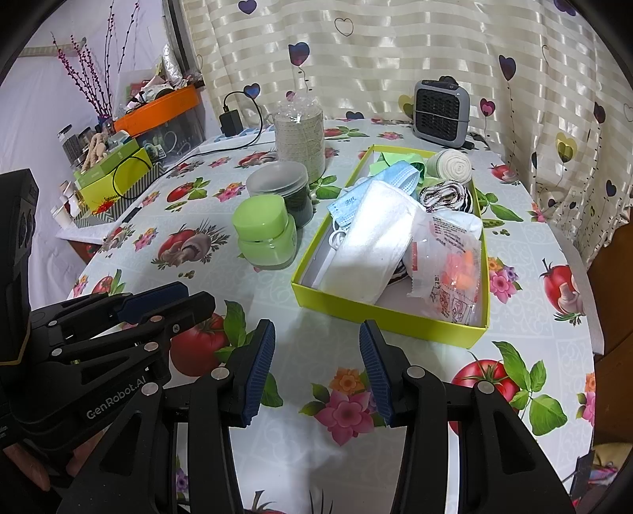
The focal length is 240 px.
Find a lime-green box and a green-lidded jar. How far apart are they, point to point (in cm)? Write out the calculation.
Lime-green box: pixel (407, 324), depth ≈ 16.1 cm
Green-lidded jar: pixel (267, 233), depth ≈ 20.5 cm
Difference across the image ≈ 12.7 cm
Depth difference = 20.5 - 16.1 = 4.4 cm
Total distance = √(difference across the image² + depth difference²) = √(12.7² + 4.4²) = 13.4 cm
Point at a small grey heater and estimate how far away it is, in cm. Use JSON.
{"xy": [440, 104], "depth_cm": 34.3}
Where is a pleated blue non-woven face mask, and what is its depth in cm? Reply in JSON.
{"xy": [400, 175], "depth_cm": 18.1}
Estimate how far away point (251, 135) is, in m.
0.517
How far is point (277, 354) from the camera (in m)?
0.184
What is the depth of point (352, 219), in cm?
19.6
